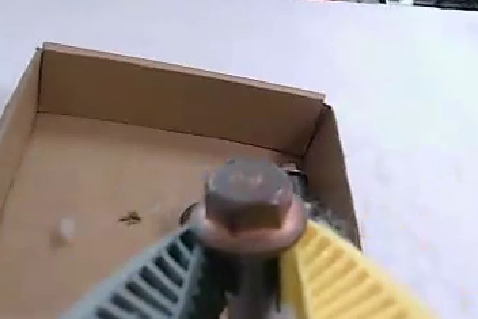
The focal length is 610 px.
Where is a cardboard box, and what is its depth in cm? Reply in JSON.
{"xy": [107, 141], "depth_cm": 34.9}
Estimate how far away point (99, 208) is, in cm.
31.5
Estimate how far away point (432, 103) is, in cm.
44.3
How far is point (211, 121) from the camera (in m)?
0.36
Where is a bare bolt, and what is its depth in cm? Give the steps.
Location: (250, 193)
Endpoints: (205, 196), (292, 196)
Apparent span = 292 - 205 = 87 px
Physical span ≈ 1.6 cm
Distance from the camera = focal length · physical span / apparent span = 610 · 1.6 / 87 = 11.2 cm
